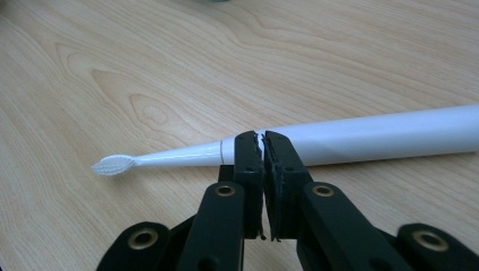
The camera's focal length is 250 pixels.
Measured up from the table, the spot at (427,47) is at 0.0 centimeters.
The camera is 14.4 centimeters above the table.
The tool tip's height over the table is 4.3 centimeters.
